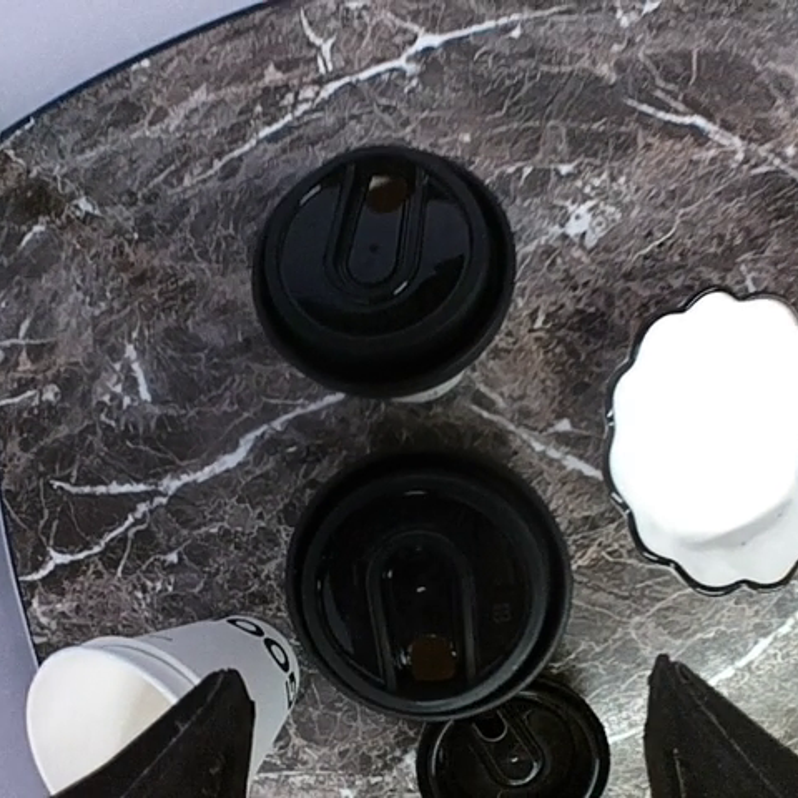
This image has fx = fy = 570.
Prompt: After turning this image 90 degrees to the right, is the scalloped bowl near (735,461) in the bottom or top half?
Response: bottom

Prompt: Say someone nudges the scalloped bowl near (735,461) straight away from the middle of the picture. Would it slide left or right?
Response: right

